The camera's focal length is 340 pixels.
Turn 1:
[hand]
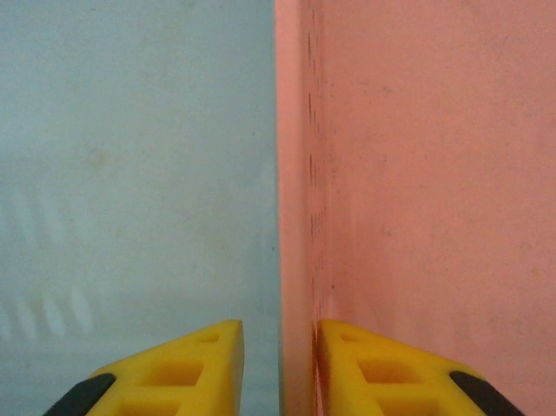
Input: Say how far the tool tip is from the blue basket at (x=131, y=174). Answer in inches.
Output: 4.4 inches
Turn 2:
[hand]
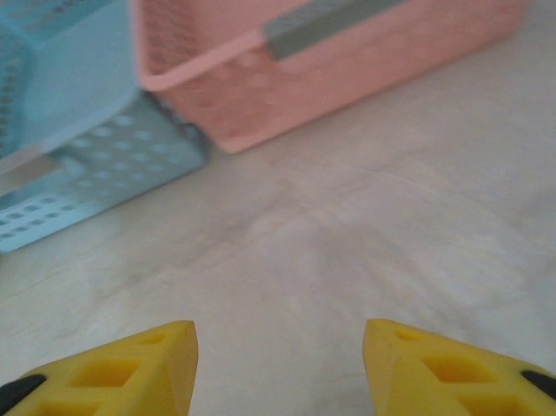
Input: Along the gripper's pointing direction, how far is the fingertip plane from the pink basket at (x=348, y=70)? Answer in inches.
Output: 5.2 inches
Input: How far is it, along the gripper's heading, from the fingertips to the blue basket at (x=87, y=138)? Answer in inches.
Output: 4.3 inches
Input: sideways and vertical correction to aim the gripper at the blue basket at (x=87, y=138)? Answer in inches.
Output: left 4.0 inches, then up 1.0 inches
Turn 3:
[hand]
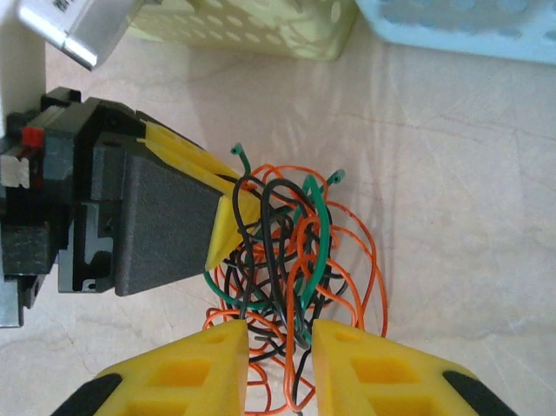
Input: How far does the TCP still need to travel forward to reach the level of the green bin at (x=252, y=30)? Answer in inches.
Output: 5.1 inches
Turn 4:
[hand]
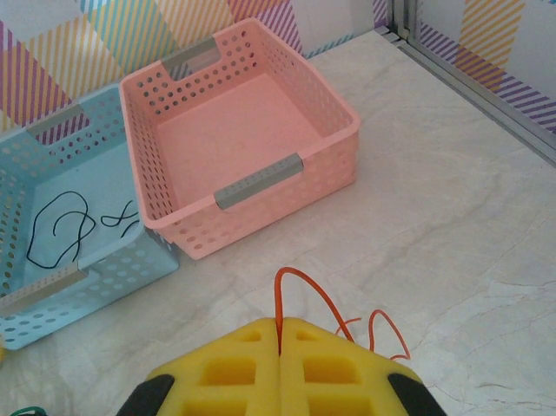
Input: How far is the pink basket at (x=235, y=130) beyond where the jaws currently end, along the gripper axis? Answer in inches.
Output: 15.5 inches
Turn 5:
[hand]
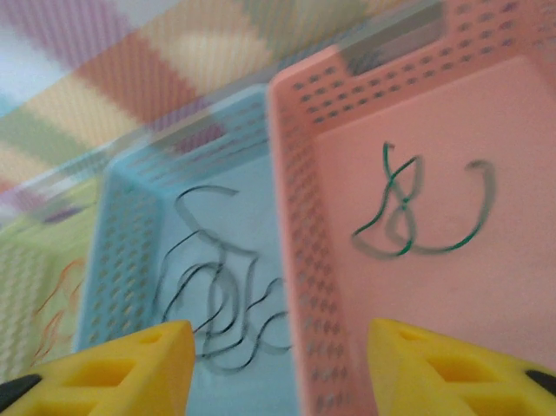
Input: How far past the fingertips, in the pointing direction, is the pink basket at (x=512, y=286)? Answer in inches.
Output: 4.4 inches
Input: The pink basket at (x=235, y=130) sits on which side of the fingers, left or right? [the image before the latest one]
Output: left
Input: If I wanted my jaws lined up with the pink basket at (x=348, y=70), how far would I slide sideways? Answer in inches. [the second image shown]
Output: right 1.5 inches
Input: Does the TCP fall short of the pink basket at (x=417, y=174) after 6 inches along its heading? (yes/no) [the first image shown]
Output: no
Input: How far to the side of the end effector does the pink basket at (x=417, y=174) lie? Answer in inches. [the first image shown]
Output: right 2.3 inches
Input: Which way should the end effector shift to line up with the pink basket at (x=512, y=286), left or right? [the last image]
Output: right
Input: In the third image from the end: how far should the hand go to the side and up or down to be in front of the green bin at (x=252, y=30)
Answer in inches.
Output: left 0.5 inches, then up 3.1 inches
